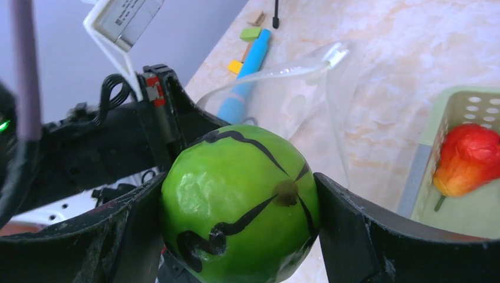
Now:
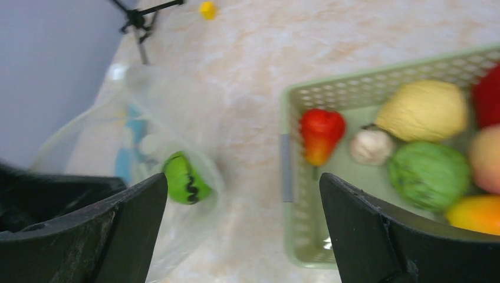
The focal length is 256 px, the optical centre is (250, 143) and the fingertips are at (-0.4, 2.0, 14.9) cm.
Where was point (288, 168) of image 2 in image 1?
[417, 187]
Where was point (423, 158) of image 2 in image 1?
out of view
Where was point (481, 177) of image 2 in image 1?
out of view
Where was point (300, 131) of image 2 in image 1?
[441, 146]
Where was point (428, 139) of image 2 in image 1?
out of view
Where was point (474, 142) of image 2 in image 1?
out of view
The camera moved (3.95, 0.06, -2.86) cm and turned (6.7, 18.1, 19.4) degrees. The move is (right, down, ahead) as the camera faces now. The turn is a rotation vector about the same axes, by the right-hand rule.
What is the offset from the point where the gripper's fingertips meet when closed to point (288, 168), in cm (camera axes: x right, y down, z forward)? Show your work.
Match in image 1: (417, 187)
Lens distortion: small
Corrected for the turn = (417, 187) rotated by (-6.7, -18.1, -19.4) degrees = (330, 171)
Parallax in x = 330 - 288 = 42 px
Pixels from centre = 330 - 250 = 80 px
Depth = (focal length * move right - pixels from centre * move ahead) / parallax = (256 * 3.95 - 80 * (-2.86)) / 42 = (1011.2 - (-228.8)) / 42 = 1240 / 42 = 29.5 cm
Right of the camera = (x - centre x) * depth / focal length = (288 - 250) * 29.5 / 256 = 4.4 cm
Down from the camera = (y - centre y) * depth / focal length = (168 - 143) * 29.5 / 256 = 2.9 cm
Offset = (right, down, depth) - fingertips = (4.4, 2.9, 29.5) - (-0.4, 2.0, 14.9) = (4.8, 0.9, 14.6) cm
Between the fingers? no
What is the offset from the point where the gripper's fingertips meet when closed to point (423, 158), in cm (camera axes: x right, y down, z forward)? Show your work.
Match in image 1: out of view, so can't triangulate
Depth by eye: about 25.0 cm
Right of the camera: about 17.2 cm
Down from the camera: about 1.5 cm
Offset = (right, down, depth) - fingertips = (17.2, 1.5, 25.0) - (-0.4, 2.0, 14.9) = (17.6, -0.5, 10.1) cm
Between the fingers? no
